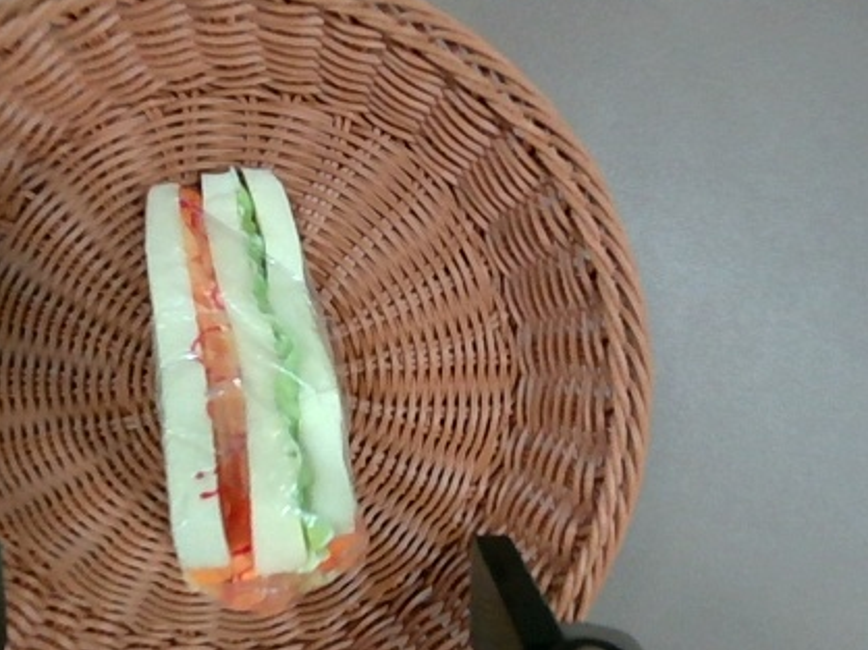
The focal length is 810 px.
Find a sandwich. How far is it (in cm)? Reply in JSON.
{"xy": [264, 511], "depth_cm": 19.9}
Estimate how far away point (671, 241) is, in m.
0.321
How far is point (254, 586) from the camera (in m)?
0.197
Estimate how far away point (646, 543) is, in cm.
33.2
